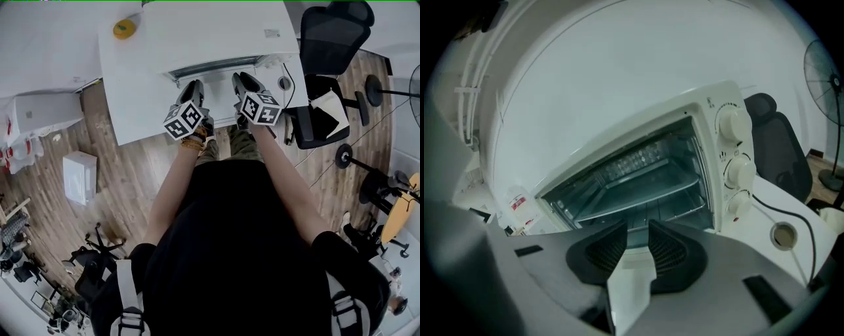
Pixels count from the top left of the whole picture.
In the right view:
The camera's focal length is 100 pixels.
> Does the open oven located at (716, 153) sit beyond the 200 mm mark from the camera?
No
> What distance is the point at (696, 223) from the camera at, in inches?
About 7.4 in
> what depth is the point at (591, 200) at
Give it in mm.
About 314 mm
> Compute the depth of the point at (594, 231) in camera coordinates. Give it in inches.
About 2.7 in
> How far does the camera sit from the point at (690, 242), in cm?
About 5.4 cm
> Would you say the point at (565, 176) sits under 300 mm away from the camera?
Yes
